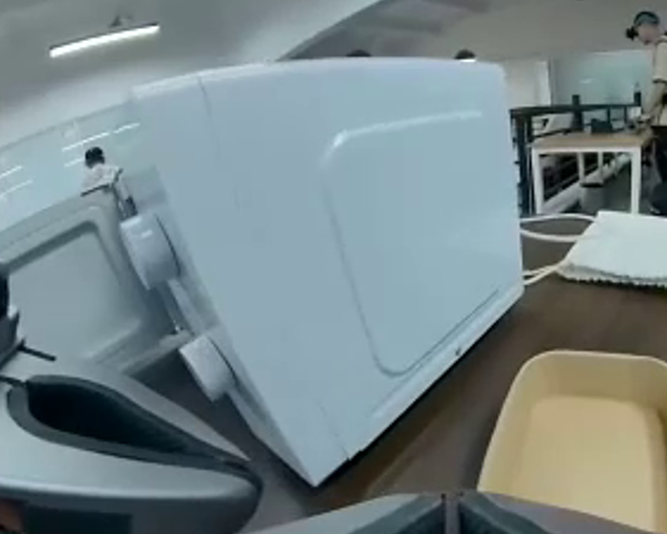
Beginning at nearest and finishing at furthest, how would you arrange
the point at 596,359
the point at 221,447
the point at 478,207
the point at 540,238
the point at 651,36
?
the point at 221,447 → the point at 596,359 → the point at 478,207 → the point at 540,238 → the point at 651,36

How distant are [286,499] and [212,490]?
5.99 inches

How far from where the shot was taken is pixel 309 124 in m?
0.189

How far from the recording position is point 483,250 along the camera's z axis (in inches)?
11.61

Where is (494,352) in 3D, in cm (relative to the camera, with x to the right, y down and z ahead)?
(14.3, 7.7, 29.4)

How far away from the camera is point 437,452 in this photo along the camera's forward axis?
21.9 centimetres

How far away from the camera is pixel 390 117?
0.218 m

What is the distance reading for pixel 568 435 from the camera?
0.178m

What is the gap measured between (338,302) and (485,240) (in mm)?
161

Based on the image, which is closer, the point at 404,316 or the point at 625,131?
the point at 404,316

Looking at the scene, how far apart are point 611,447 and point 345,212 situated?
219 mm

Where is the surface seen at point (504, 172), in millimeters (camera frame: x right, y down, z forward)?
(151, -92, 301)

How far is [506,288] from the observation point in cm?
32.9

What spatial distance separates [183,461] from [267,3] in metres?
4.933

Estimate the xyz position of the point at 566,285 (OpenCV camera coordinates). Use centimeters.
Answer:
(26.8, 1.7, 35.7)

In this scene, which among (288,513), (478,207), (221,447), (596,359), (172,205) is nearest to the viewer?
(221,447)

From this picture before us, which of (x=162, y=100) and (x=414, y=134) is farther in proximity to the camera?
(x=414, y=134)

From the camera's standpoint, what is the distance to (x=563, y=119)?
2898 mm

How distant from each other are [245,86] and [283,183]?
0.161 feet

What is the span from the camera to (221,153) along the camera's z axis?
166 mm

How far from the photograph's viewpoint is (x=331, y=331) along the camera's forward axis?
0.211 metres

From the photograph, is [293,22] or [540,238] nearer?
[540,238]

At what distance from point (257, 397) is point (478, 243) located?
0.694ft
